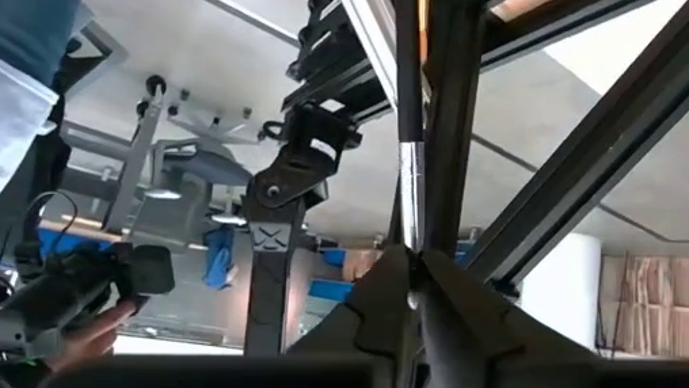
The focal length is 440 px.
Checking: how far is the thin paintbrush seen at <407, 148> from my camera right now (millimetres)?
~98 mm
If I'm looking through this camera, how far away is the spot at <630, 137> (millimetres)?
~158 mm
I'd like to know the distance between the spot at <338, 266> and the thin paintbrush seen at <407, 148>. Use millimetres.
~5975 mm
